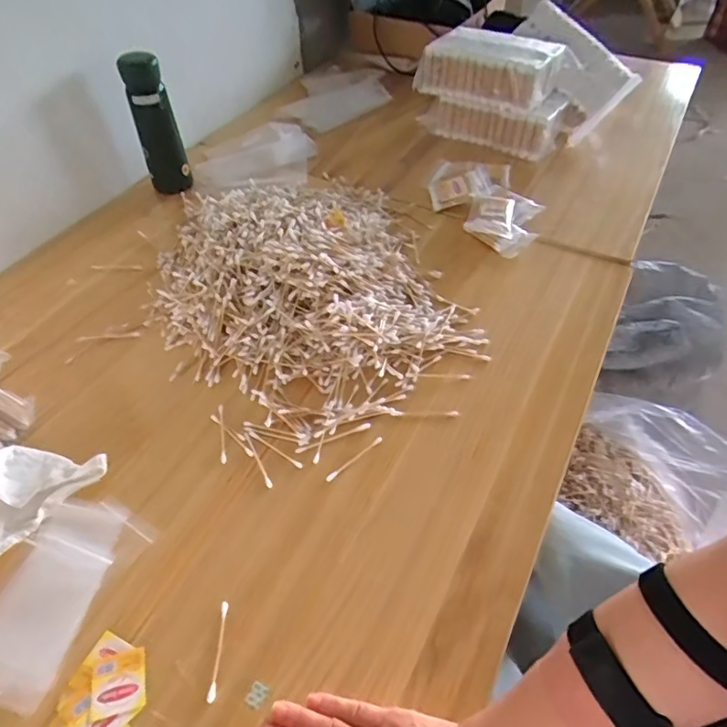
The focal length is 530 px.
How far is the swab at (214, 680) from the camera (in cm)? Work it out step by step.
Edges: (227, 601), (210, 704)
Real span ≈ 8.8 cm
Span in the image = √((227 − 210)² + (704 − 601)²) = 104 px
Depth = focal length × real span ÷ span in the image = 530 × 8.8 ÷ 104 = 44.8 cm
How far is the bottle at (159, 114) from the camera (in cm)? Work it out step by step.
Edges: (133, 51), (175, 194)
Real span ≈ 23.4 cm
Span in the image = √((175 − 133)² + (194 − 51)²) = 149 px
Depth = focal length × real span ÷ span in the image = 530 × 23.4 ÷ 149 = 83.2 cm
